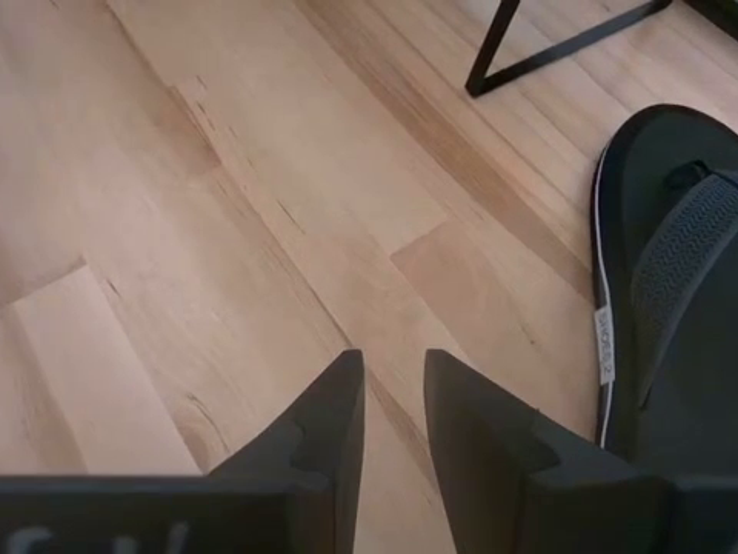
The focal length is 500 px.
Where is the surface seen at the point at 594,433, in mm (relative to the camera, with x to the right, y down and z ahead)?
(114, 79, 254)

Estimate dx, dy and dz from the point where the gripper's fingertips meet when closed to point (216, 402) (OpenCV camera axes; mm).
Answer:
(-81, 42, 130)

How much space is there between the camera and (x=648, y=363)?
23.9cm

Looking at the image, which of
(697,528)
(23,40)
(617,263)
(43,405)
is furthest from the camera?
(23,40)

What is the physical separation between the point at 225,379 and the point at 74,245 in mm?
114

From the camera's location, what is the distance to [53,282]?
0.836ft

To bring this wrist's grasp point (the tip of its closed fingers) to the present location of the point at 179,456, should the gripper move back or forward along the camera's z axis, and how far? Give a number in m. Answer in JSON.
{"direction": "forward", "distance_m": 0.118}

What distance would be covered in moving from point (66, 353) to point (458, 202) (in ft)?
0.746

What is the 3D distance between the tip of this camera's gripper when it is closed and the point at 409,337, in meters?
0.155

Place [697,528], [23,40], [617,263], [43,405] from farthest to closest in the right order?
[23,40], [617,263], [43,405], [697,528]

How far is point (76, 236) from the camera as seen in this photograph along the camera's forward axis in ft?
0.877

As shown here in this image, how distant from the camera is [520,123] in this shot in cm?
33.4

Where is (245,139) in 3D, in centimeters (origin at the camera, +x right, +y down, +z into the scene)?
(-7.7, -8.5, 30.7)

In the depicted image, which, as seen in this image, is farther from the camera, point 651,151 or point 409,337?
point 651,151

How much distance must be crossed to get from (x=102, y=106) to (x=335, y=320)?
203mm

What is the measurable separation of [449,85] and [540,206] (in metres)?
0.107

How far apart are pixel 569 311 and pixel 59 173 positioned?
0.302m

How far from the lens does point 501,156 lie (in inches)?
12.61

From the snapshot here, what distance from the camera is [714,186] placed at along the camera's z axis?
0.822ft

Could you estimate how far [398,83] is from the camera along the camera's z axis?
33.9 centimetres

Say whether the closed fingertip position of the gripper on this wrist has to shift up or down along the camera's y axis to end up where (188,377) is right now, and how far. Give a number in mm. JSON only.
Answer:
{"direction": "down", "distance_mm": 31}

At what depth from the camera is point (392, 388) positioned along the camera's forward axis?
25.2 centimetres

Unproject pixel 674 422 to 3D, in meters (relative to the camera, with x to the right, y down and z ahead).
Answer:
(0.142, 0.068, 0.236)

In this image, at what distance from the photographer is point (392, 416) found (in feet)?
0.807

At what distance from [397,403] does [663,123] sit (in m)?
0.235

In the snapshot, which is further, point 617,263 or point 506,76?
point 506,76

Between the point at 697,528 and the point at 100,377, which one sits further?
the point at 100,377
